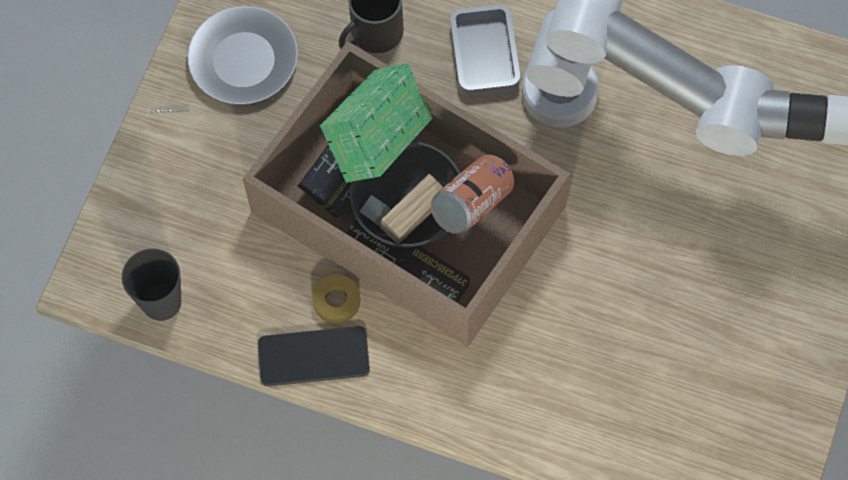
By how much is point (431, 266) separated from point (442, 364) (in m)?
0.140

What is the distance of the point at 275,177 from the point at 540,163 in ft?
1.279

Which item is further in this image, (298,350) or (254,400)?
(254,400)

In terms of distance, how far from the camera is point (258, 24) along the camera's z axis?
2.970m

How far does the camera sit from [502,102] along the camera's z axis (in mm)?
2926

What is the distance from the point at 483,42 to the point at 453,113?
0.213 metres

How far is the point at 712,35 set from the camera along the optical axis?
2.961 metres

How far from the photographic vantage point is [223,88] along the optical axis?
2.932m

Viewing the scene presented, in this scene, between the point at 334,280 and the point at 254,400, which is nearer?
the point at 334,280

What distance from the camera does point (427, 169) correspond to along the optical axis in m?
2.828

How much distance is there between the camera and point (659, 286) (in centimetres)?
281.2

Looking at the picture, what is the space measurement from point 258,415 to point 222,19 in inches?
30.89

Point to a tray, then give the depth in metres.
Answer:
(485, 51), 2.955 metres

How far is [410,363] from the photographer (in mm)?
2775

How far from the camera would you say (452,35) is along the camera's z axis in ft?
9.657

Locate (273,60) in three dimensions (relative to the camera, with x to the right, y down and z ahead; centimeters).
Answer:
(-22.7, -27.1, 295.4)

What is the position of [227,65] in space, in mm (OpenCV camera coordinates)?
(-296, -263, 2952)

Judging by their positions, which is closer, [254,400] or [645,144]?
[645,144]
